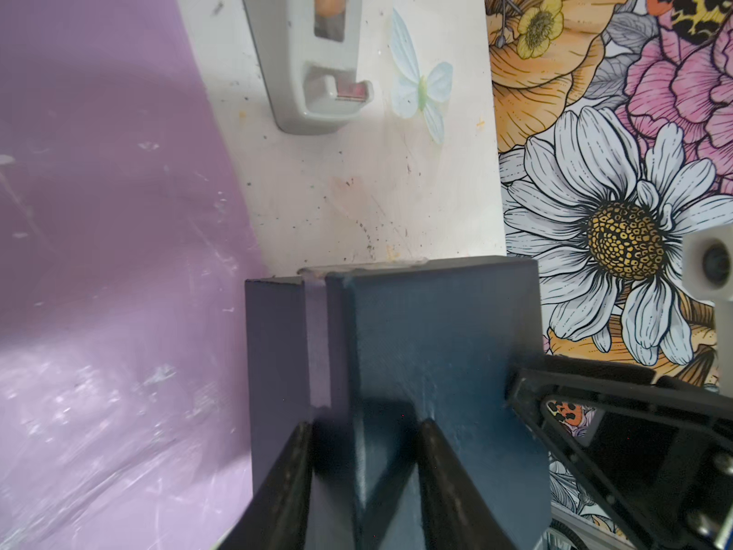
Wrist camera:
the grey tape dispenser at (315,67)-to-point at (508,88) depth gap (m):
0.278
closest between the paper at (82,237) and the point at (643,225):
paper at (82,237)
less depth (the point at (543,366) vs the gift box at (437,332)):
gift box at (437,332)
